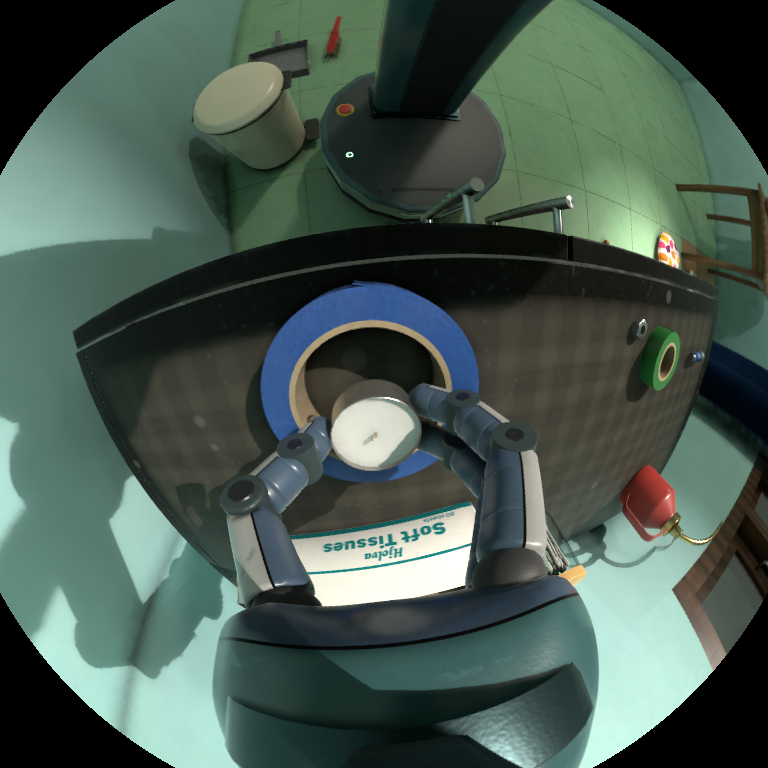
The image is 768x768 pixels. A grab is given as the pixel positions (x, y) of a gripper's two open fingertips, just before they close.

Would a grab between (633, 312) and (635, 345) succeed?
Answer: Yes

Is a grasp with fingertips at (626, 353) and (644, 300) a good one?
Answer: Yes

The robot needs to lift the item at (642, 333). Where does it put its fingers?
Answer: [[631, 345], [641, 309]]

